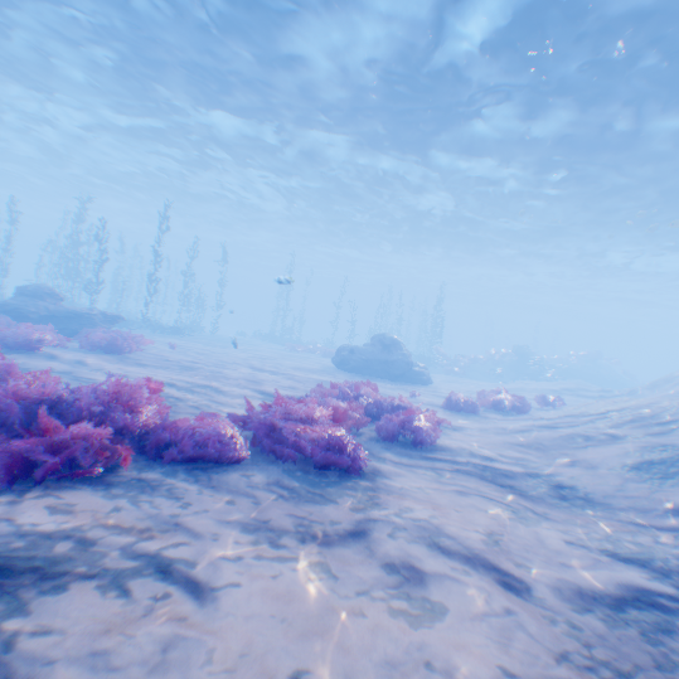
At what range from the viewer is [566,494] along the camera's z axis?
5.65 metres

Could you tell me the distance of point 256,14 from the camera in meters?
14.6

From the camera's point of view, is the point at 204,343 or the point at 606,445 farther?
the point at 204,343

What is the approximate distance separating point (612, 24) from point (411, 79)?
7.17 m

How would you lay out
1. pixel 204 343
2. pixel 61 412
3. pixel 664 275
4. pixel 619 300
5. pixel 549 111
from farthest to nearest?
pixel 619 300, pixel 664 275, pixel 204 343, pixel 549 111, pixel 61 412

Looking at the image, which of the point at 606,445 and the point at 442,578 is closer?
the point at 442,578

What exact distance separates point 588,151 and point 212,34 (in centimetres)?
1784

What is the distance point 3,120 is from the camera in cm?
2924

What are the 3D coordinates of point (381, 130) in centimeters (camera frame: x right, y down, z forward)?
(224, -1098, 2089)

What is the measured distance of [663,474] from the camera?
5921 millimetres

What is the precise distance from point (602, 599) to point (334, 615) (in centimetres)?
228

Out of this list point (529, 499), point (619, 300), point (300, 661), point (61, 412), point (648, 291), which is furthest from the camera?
point (619, 300)

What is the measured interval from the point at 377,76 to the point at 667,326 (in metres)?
77.0

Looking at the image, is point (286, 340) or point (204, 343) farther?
point (286, 340)

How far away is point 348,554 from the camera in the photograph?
333cm

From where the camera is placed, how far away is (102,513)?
3.45 metres

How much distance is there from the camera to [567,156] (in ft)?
65.4

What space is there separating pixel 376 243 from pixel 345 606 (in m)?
44.9

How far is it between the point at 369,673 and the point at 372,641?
0.23 metres

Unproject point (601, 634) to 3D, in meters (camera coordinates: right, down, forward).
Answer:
(1.84, 2.06, 2.75)

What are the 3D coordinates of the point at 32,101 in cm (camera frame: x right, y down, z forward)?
(-1858, -1449, 2534)

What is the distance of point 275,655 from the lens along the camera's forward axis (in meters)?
2.22

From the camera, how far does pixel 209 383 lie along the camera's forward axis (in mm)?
10517
